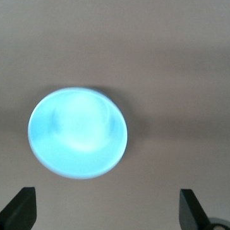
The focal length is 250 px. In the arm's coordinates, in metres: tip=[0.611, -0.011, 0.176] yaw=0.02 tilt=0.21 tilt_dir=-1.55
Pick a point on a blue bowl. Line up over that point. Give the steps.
Blue bowl: at (77, 132)
Going straight down, the gripper lands at: (116, 113)
Error right in the image ~ -0.055 m
Error up in the image ~ -0.035 m
Image right, in the arm's axes = (cos(yaw), sin(yaw)) = (cos(0.02), sin(0.02)) = (1.000, 0.020)
Image up, in the arm's axes = (-sin(yaw), cos(yaw)) = (-0.020, 1.000)
Move = error right * image right + error up * image up = -0.055 * (1.000, 0.020) + (-0.035) * (-0.020, 1.000) = (-0.054, -0.036) m
New position = tip + move = (0.611, -0.011) + (-0.054, -0.036) = (0.557, -0.047) m
Length of the move = sqrt((-0.054)**2 + (-0.036)**2) = 0.065 m
Lined up before the move (within 0.02 m)? 0.065 >= 0.02, so no
